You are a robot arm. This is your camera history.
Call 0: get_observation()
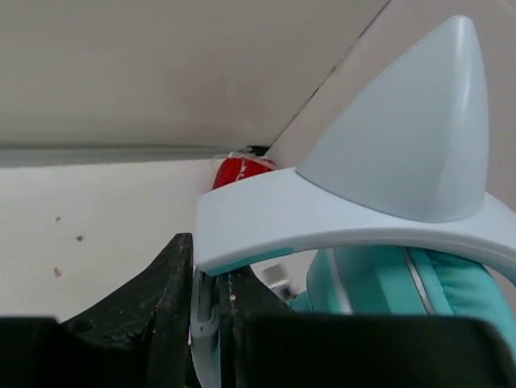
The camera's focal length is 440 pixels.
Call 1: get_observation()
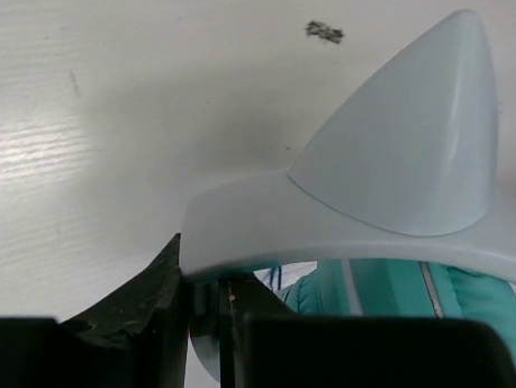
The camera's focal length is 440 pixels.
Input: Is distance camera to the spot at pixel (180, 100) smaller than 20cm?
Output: no
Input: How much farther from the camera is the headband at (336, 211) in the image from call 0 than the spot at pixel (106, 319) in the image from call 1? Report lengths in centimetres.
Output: 3cm
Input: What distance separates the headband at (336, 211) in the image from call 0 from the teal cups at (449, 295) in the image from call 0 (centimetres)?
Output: about 4cm
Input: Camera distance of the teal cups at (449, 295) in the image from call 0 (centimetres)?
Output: about 12cm
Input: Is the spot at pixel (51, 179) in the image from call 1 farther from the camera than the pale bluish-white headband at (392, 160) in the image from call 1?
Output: yes
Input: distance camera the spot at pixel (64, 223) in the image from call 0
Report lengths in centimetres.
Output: about 67cm
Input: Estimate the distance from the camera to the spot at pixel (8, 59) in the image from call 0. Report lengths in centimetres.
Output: about 56cm
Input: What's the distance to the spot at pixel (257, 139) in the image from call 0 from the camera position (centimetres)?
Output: about 107cm
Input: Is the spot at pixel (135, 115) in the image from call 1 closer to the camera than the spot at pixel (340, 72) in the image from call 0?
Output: yes
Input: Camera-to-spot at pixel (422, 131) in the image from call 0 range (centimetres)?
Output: about 10cm
